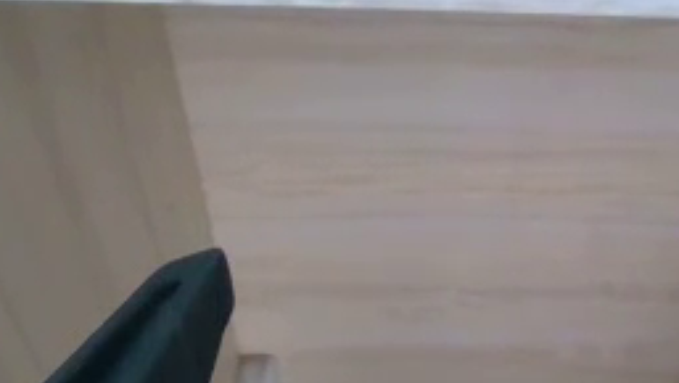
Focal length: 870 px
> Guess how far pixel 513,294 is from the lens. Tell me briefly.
I'd say 38.6 in.
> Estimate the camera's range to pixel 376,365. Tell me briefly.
42.0 in or so.
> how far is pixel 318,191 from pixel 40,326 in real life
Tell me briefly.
15.3 in
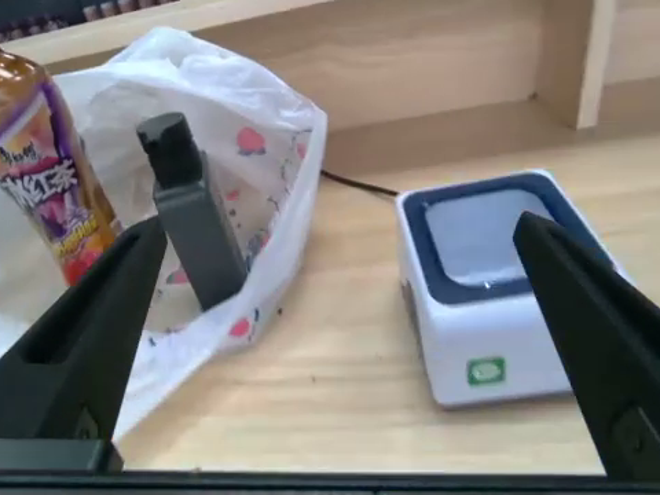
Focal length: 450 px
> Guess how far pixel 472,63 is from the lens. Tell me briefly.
I'd say 19.8 in.
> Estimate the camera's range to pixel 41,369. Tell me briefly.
2.8 in or so.
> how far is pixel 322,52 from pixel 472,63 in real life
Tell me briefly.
6.6 in
